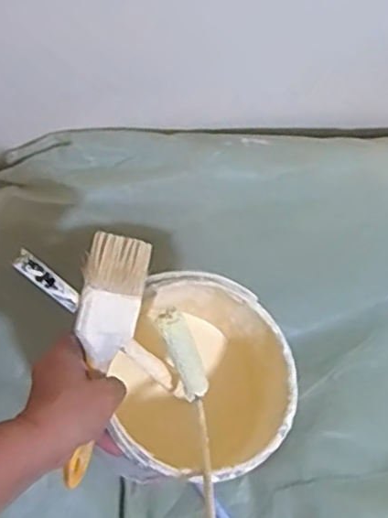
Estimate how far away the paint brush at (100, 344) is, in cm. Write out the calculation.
Edge pixels: (121, 236), (69, 488)
Actual span parallel to the image plane ~ 20.6 cm
Span in the image = sqrt((121 - 69)**2 + (488 - 236)**2) = 257 px
Focal length ~ 650 px
Depth = focal length * actual span / span in the image = 650 * 20.6 / 257 = 52.1 cm
